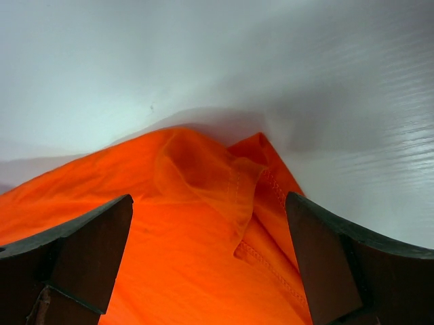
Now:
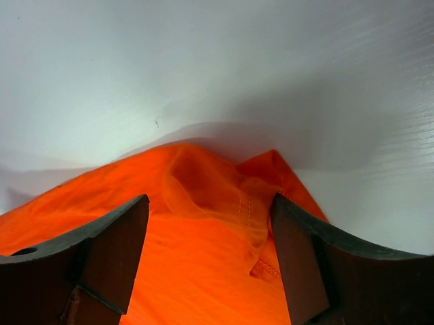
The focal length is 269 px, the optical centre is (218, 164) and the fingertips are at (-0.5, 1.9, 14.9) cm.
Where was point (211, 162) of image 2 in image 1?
[204, 144]
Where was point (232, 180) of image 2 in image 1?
[222, 160]
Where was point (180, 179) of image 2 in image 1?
[174, 159]
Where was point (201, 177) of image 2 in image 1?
[193, 157]
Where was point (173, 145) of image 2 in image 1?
[167, 129]
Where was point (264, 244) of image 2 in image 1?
[249, 222]
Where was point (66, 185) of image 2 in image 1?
[55, 171]
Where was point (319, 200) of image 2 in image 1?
[300, 180]
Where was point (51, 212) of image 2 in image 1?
[37, 200]
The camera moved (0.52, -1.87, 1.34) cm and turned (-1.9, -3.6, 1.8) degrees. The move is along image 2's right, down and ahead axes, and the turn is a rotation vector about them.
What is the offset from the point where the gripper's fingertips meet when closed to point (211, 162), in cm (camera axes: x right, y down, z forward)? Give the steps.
In image 1: (204, 144)
Lens distortion: small
Corrected for the turn = (204, 144) rotated by (1.9, 3.6, -1.8) degrees = (220, 135)
Parallax in y = 135 - 162 = -27 px
Pixels from centre = 135 - 164 = -29 px
Depth = (focal length * move down - pixels from centre * move ahead) / parallax = (269 * (-1.87) - (-29) * 1.34) / (-27) = (-503.03 - (-38.86)) / (-27) = -464.17 / (-27) = 17.2 cm
Right of the camera = (x - centre x) * depth / focal length = (211 - 218) * 17.2 / 269 = -0.4 cm
Down from the camera = (y - centre y) * depth / focal length = (162 - 164) * 17.2 / 269 = -0.1 cm
From the fingertips = (right, down, depth) - fingertips = (-0.4, -0.1, 17.2) - (-0.5, 1.9, 14.9) = (0.1, -2.0, 2.3) cm
Between the fingers? no
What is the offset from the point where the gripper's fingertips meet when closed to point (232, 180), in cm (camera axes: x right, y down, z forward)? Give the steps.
In image 1: (222, 160)
Lens distortion: small
Corrected for the turn = (222, 160) rotated by (1.9, 3.6, -1.8) degrees = (239, 151)
Parallax in y = 151 - 180 = -29 px
Pixels from centre = 151 - 164 = -13 px
Depth = (focal length * move down - pixels from centre * move ahead) / parallax = (269 * (-1.87) - (-13) * 1.34) / (-29) = (-503.03 - (-17.42)) / (-29) = -485.61 / (-29) = 16.7 cm
Right of the camera = (x - centre x) * depth / focal length = (232 - 218) * 16.7 / 269 = 0.9 cm
Down from the camera = (y - centre y) * depth / focal length = (180 - 164) * 16.7 / 269 = 1.0 cm
From the fingertips = (right, down, depth) - fingertips = (0.9, 1.0, 16.7) - (-0.5, 1.9, 14.9) = (1.4, -0.9, 1.8) cm
Between the fingers? no
